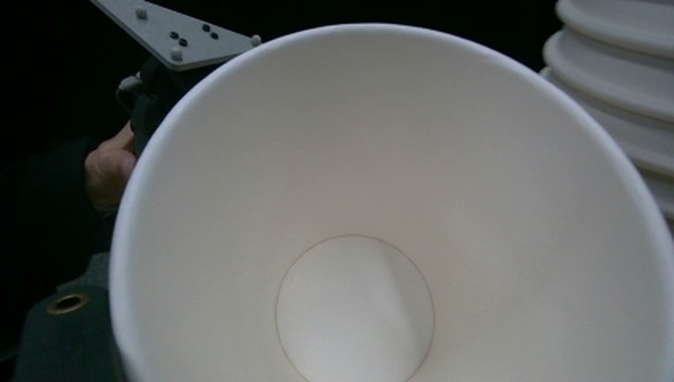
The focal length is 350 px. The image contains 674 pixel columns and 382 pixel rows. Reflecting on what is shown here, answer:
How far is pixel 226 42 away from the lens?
0.213m

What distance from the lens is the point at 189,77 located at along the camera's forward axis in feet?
0.657

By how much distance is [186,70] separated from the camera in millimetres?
198

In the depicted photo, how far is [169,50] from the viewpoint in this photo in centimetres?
19.2

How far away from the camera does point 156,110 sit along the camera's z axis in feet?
0.695

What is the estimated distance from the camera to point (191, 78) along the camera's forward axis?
201 millimetres

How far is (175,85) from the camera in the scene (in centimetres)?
19.7
